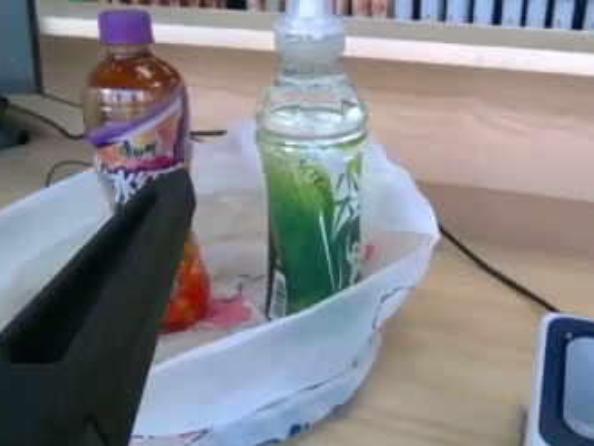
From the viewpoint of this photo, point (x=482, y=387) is 369 millimetres away.
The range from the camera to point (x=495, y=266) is 498 millimetres.
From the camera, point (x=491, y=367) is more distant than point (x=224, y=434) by 66 millimetres.
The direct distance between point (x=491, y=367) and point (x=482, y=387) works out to 22 millimetres.
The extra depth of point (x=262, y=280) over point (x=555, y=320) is 170 millimetres.
